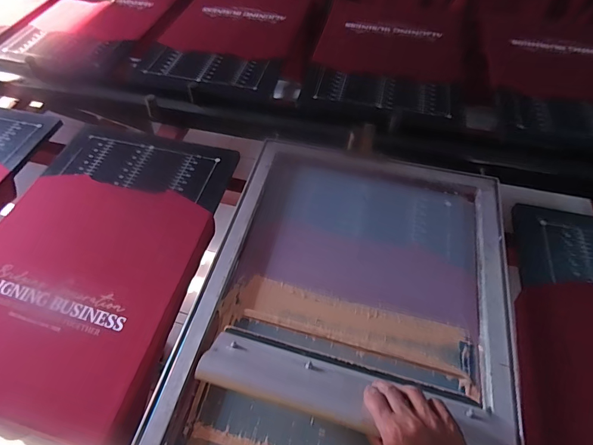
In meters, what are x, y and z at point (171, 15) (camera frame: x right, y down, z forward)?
(-0.418, -0.690, 1.213)

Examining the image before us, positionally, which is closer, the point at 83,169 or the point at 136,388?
the point at 136,388

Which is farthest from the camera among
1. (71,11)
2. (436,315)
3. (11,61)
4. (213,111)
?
(71,11)

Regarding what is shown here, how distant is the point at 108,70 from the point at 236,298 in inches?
32.17

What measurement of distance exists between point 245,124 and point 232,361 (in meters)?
0.646

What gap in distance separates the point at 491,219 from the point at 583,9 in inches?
48.99

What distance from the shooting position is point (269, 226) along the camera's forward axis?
28.20 inches

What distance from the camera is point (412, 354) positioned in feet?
1.922

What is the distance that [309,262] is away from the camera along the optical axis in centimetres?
68.3

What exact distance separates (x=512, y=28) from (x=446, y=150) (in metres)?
1.110

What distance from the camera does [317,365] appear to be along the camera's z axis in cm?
49.5

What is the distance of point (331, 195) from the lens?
29.83 inches

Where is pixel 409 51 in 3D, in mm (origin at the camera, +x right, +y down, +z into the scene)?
(303, -469, 1072)

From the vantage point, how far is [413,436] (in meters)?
0.389

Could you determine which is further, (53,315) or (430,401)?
(53,315)

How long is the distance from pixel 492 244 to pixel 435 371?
242 millimetres

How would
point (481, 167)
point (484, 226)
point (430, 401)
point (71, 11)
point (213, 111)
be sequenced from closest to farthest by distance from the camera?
point (430, 401) → point (484, 226) → point (481, 167) → point (213, 111) → point (71, 11)

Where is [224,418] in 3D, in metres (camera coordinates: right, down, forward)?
(-0.101, 0.268, 0.514)

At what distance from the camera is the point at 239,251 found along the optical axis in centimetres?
65.9

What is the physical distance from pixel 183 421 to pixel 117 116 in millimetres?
1717

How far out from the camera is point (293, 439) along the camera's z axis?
1.663 ft

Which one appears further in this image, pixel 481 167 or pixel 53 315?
pixel 481 167

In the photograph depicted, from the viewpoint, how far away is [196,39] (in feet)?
3.650
